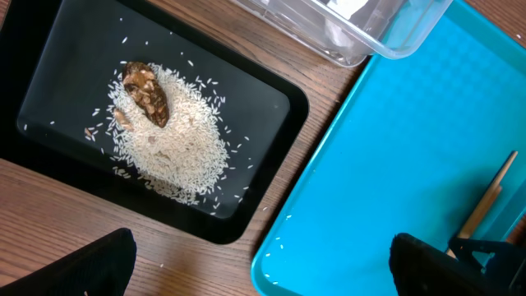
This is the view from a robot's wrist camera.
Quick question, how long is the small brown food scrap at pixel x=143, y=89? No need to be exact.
70 mm.
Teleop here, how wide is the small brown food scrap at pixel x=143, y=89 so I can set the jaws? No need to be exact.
27 mm.
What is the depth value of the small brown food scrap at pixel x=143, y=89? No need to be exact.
255 mm.
